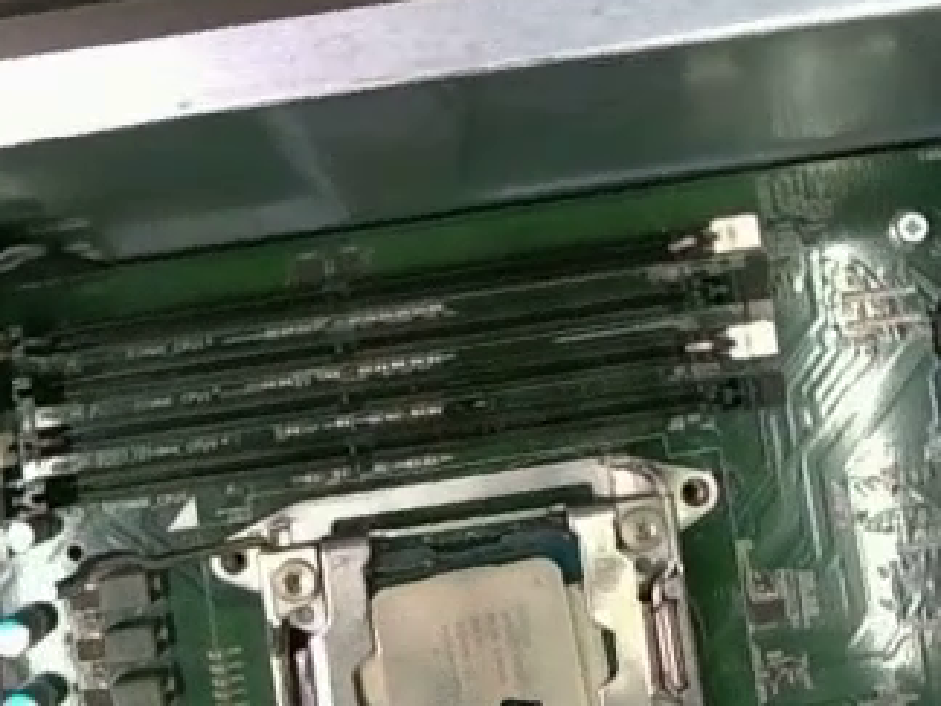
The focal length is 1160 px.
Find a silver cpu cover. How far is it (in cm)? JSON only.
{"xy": [567, 617], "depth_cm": 22.4}
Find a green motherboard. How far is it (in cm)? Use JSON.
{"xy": [930, 524], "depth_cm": 23.3}
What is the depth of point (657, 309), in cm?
23.2
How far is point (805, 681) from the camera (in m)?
0.23
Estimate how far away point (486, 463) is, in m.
0.23
